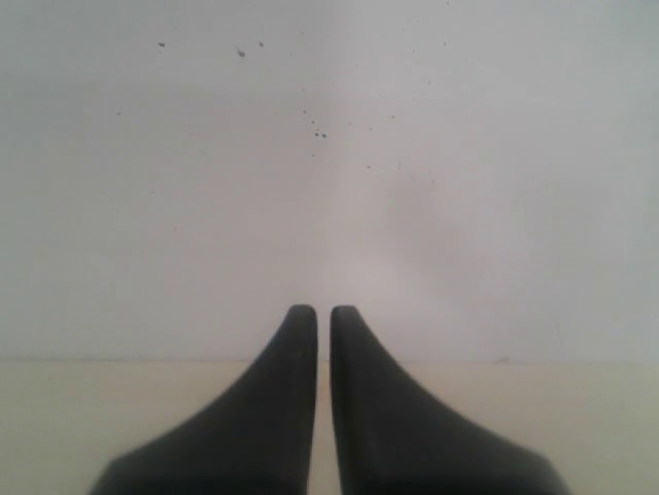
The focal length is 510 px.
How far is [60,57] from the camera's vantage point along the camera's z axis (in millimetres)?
574

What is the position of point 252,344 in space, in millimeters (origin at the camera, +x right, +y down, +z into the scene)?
(-103, 166, 701)

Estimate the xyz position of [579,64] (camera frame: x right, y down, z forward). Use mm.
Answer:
(309, -197, 630)

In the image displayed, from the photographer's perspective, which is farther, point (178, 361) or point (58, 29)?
point (178, 361)

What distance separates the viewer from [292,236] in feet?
2.168

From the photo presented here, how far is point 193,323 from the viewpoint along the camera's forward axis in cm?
68.1

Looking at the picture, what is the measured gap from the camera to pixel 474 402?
657 mm

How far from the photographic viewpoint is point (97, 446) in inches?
20.40

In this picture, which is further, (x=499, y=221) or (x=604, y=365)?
(x=604, y=365)

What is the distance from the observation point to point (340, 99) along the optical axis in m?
0.615

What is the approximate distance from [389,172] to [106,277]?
15.21 inches

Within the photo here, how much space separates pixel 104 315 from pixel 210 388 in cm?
17.0

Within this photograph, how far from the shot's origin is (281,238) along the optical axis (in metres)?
0.660

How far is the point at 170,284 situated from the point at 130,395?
5.51 inches

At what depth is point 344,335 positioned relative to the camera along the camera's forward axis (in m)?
0.100

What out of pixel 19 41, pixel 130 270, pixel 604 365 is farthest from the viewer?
pixel 604 365

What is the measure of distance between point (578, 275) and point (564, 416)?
19.1 cm

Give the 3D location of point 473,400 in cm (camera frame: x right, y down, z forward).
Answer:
(18.8, 22.7, 66.0)

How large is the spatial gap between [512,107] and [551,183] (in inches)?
4.58

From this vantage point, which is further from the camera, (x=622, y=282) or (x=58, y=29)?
(x=622, y=282)

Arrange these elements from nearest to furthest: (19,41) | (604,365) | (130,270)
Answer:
(19,41), (130,270), (604,365)

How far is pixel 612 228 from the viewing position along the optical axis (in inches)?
27.50

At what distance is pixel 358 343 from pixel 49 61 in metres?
0.609
